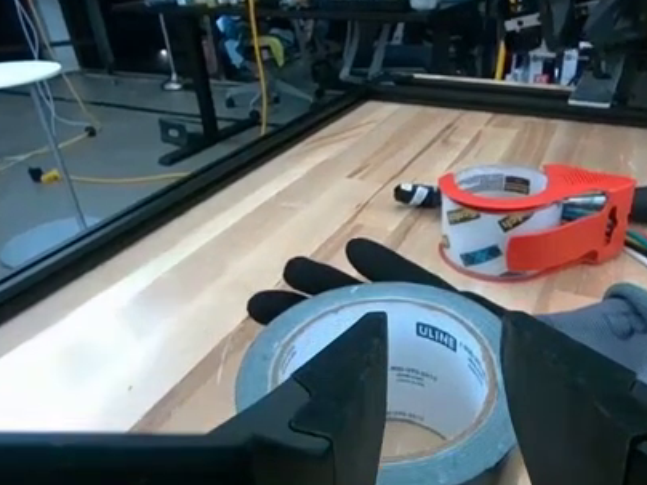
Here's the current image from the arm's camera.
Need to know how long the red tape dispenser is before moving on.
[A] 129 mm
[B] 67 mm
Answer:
A
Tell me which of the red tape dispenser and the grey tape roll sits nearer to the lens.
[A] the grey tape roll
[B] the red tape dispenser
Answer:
A
